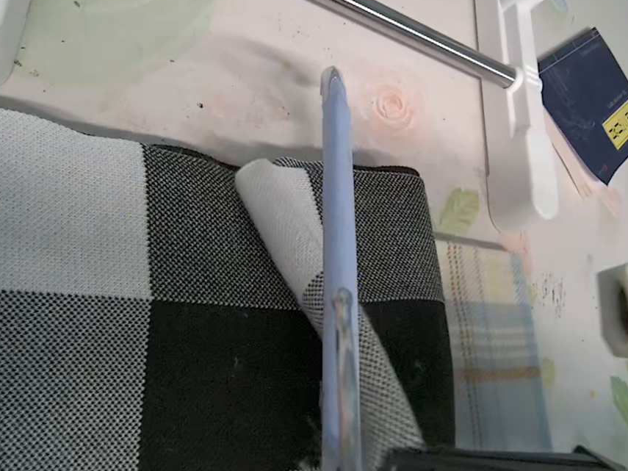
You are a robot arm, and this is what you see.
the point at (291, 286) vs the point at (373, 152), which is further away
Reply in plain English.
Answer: The point at (373, 152) is the more distant one.
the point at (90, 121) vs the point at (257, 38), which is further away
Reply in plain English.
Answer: The point at (257, 38) is the more distant one.
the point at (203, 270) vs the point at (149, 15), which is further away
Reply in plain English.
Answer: The point at (149, 15) is the more distant one.
